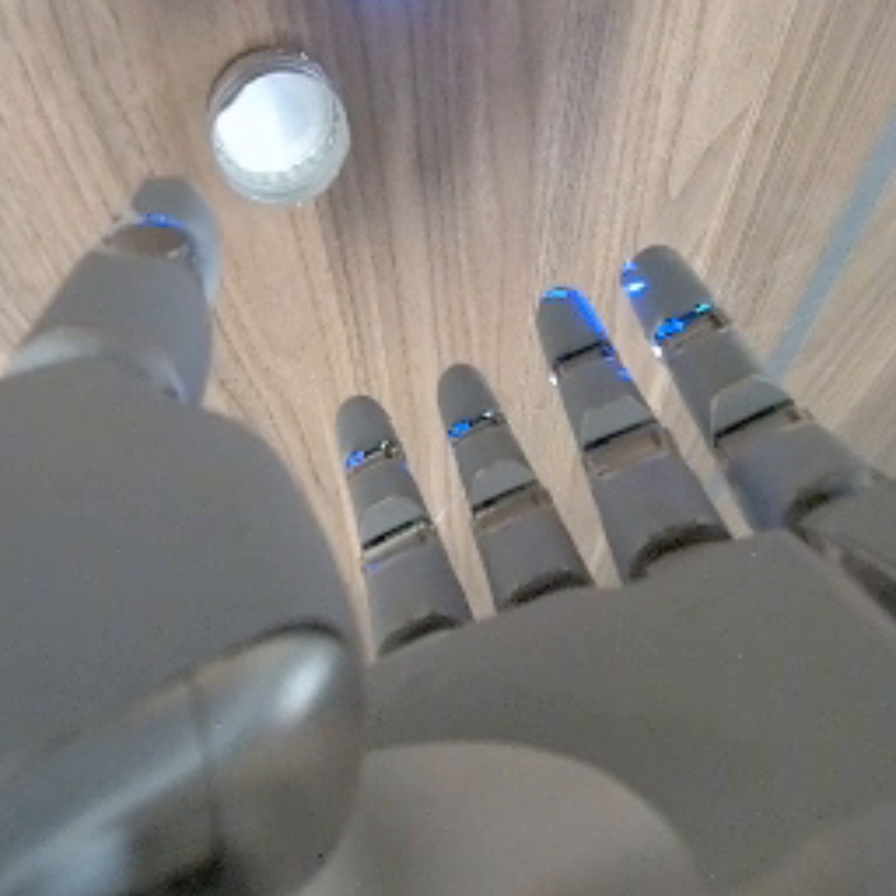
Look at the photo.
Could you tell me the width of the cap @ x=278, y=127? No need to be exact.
About 4 cm.
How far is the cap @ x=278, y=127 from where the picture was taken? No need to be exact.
About 20 cm.
